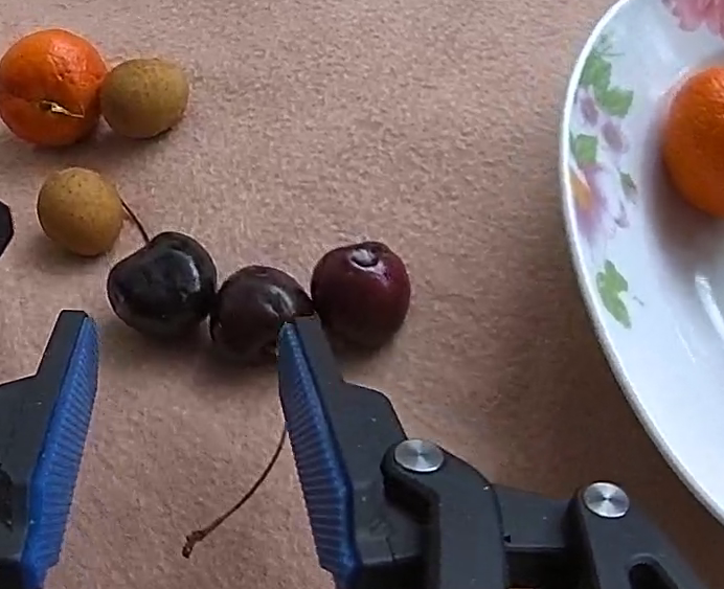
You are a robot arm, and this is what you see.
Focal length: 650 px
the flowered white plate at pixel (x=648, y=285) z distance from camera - 5.4in
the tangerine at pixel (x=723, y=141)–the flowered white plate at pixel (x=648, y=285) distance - 1.6in
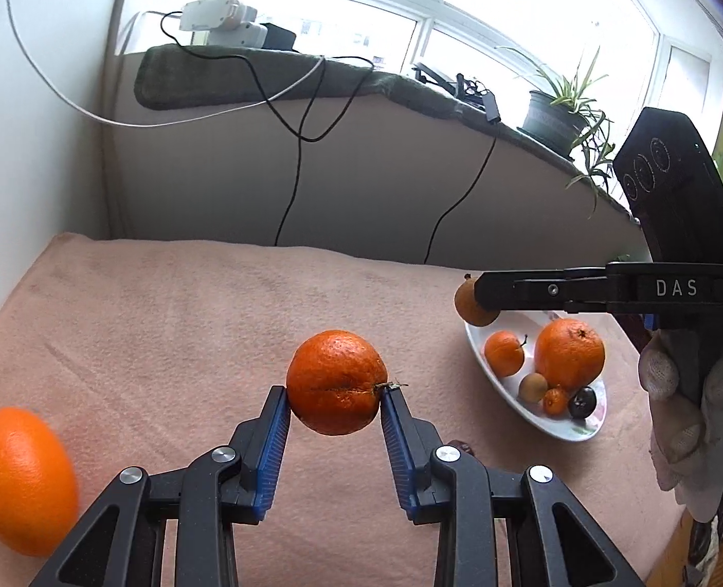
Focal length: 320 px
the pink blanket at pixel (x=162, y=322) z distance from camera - 7.5in
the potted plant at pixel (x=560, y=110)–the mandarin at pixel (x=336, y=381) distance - 25.9in
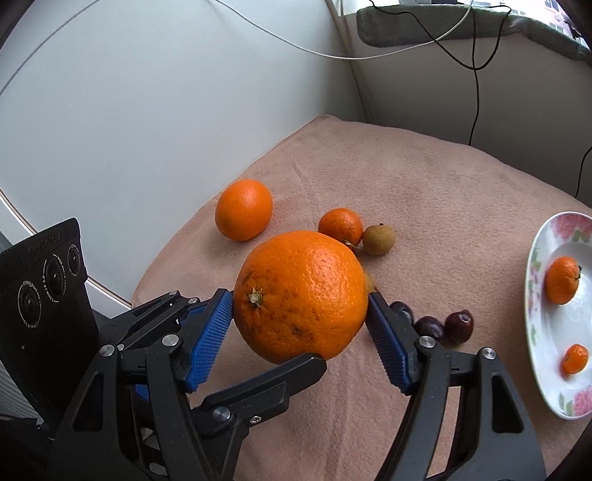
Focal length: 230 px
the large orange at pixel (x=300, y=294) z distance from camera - 3.7in
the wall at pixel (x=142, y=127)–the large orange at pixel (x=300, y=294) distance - 11.2in
